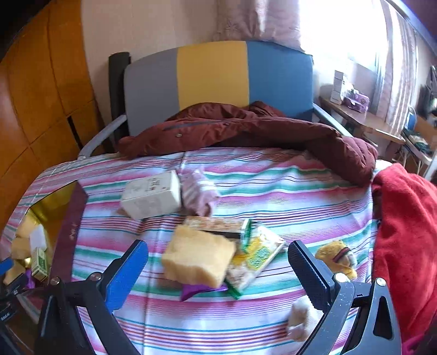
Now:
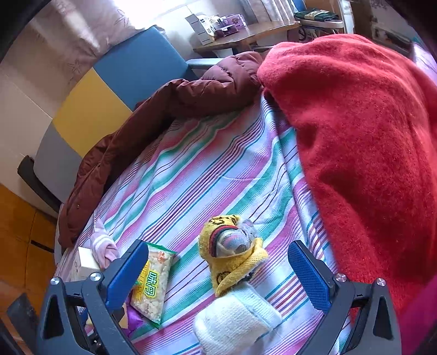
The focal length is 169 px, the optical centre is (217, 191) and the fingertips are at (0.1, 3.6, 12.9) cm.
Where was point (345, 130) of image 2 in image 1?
[405, 241]
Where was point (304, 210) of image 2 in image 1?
[369, 267]
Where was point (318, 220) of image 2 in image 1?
[372, 276]
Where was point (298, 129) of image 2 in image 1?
[385, 224]
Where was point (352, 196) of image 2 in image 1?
[392, 273]
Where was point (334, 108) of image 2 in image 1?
[406, 227]
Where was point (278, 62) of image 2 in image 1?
[396, 180]
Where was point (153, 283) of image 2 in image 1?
[262, 258]
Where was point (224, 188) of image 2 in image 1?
[331, 226]
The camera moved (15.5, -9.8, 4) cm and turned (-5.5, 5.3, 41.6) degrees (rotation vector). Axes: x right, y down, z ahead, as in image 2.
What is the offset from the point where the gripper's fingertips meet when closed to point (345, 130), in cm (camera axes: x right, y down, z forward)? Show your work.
Match in image 1: (405, 241)
Lens distortion: too large to triangulate
Depth ≈ 11.6 cm
Right of the camera ≈ 12.0 cm
Down from the camera ≈ -5.7 cm
From the fingertips = (right, down, depth) - fingertips = (12.0, -5.7, 11.6) - (0.1, 3.6, 12.9) = (11.9, -9.3, -1.3) cm
Would the fingertips close on that exact spot? no
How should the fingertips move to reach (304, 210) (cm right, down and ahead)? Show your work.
Match in image 1: (369, 267)
Lens distortion: too large to triangulate
Depth ≈ 14.7 cm
Right of the camera ≈ 8.4 cm
Down from the camera ≈ 1.8 cm
From the fingertips = (right, down, depth) - fingertips = (8.4, 1.8, 14.7) - (0.1, 3.6, 12.9) = (8.3, -1.8, 1.8) cm
Would the fingertips close on that exact spot? no
